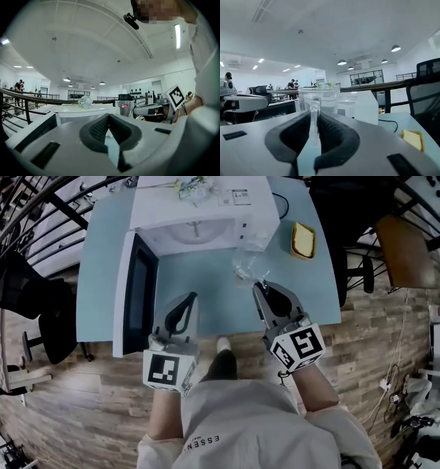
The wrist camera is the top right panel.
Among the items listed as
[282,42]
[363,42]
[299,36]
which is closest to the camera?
[282,42]

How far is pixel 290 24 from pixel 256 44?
1.43 m

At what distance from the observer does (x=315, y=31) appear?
2.55m

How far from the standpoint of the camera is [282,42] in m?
2.12

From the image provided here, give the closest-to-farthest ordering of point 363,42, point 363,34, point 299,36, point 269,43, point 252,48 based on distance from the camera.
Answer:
point 252,48 < point 269,43 < point 299,36 < point 363,34 < point 363,42

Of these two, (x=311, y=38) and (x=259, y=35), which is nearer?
(x=259, y=35)

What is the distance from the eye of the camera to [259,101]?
0.12 m

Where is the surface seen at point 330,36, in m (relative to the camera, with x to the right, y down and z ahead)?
(0.093, -2.394, 3.033)

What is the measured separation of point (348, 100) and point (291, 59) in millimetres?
3180

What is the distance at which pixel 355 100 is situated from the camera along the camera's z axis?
1.040 feet

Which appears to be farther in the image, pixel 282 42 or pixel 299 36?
pixel 299 36

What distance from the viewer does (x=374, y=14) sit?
1915 mm

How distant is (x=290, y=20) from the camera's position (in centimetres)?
169.4

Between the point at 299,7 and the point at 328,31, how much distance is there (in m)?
1.59

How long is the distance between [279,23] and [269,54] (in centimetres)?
118.4

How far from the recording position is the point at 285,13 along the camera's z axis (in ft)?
4.52

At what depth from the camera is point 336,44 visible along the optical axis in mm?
3691

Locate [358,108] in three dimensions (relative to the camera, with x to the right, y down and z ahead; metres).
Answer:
(0.094, 0.070, 0.250)

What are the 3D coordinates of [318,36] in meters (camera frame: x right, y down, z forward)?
(-0.462, -2.334, 2.857)

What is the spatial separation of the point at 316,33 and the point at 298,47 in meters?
1.05

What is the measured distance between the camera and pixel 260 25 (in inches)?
48.93

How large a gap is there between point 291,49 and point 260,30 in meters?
1.42

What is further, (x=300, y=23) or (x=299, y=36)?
(x=299, y=36)
